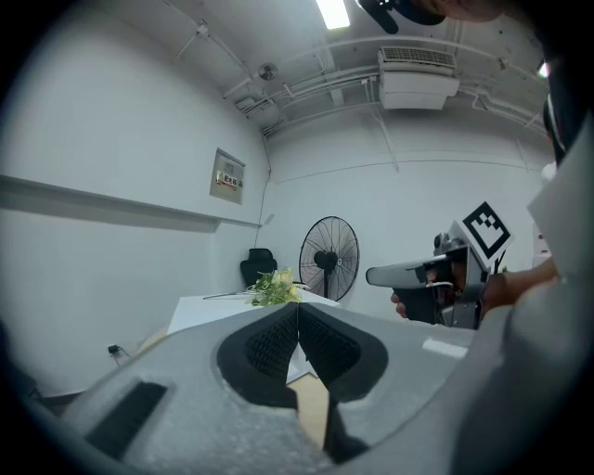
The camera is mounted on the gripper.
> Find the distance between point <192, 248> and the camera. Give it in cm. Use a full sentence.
Along the camera's viewing axis, point <192, 248> is 115.3 centimetres out.
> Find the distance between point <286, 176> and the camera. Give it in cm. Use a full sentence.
In camera coordinates, point <286, 176> has a depth of 196.9 centimetres.
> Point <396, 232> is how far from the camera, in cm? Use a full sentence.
Relative to the camera, point <396, 232> sits at a depth of 136.8 centimetres.
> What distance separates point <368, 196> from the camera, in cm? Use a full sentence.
Point <368, 196> lies at roughly 151.5 centimetres from the camera.
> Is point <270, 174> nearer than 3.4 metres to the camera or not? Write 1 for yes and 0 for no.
1
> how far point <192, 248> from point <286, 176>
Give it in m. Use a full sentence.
Between point <192, 248> and point <286, 176>, the distance is 1.526 metres.
